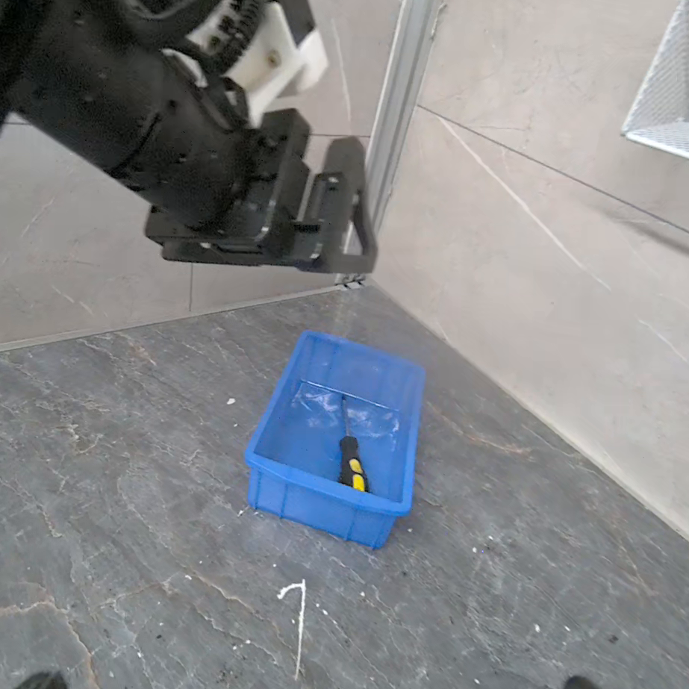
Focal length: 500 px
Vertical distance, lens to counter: 341 mm
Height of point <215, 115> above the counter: 281 mm
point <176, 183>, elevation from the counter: 257 mm
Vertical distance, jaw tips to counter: 243 mm
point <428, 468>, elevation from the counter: 0 mm
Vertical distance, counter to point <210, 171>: 261 mm
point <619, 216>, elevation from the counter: 208 mm
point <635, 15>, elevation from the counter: 355 mm
